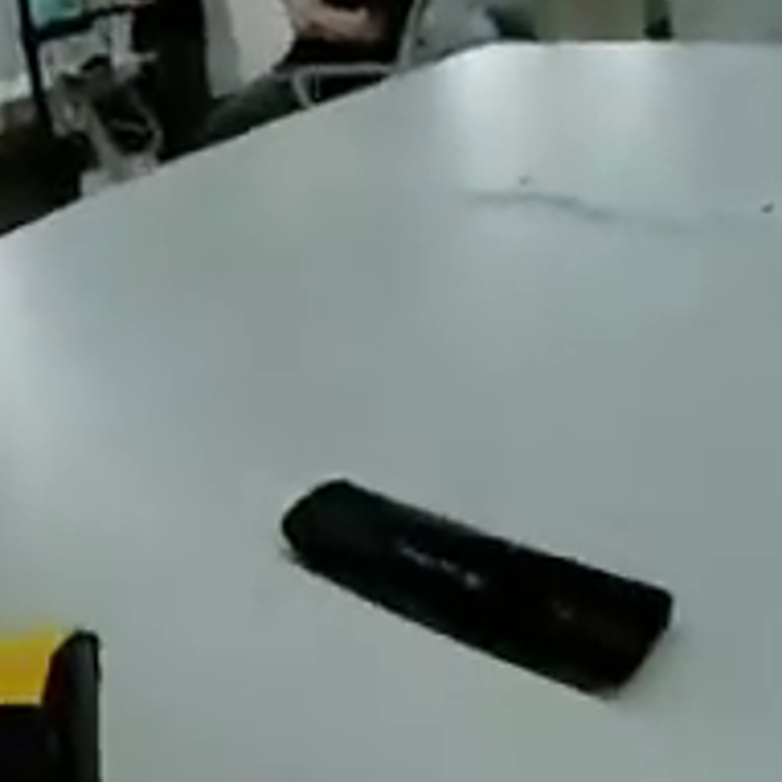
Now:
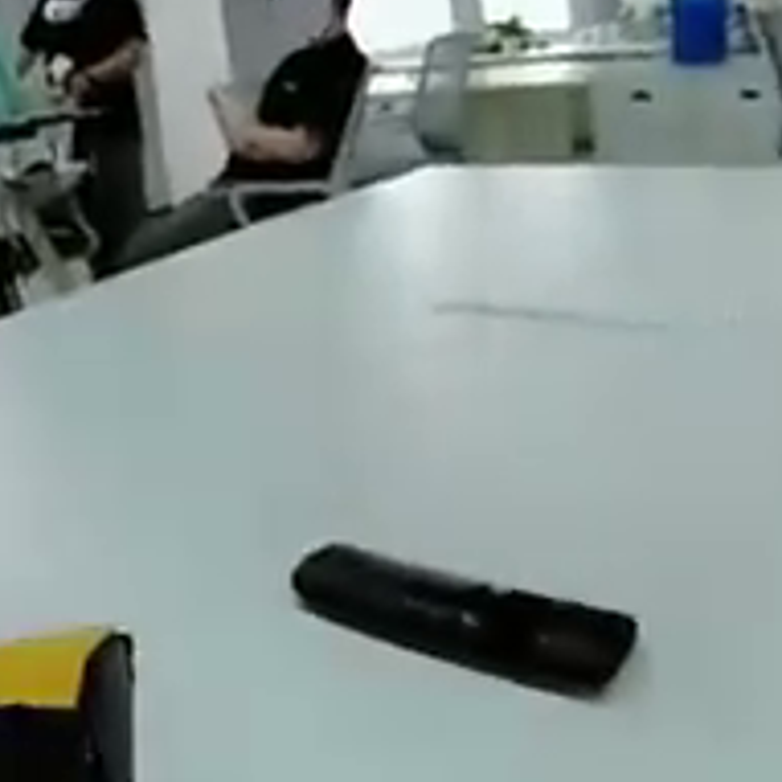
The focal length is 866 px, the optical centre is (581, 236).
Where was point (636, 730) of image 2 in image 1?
[662, 724]
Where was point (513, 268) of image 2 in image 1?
[572, 156]
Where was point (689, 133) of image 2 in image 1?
[768, 11]
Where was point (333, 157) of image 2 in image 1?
[399, 38]
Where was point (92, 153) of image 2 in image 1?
[153, 43]
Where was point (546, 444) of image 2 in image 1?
[590, 363]
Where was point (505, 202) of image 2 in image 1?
[569, 84]
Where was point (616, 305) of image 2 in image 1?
[679, 199]
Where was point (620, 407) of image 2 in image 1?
[676, 320]
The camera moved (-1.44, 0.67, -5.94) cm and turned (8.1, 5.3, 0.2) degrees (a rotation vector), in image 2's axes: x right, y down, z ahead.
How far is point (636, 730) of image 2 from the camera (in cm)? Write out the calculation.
Match in image 1: (662, 724)
Lens distortion: too large to triangulate
Depth by eye ≈ 25.5 cm
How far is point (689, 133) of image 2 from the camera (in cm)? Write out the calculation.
Match in image 1: (768, 11)
Lens distortion: too large to triangulate
Depth by eye ≈ 278.5 cm
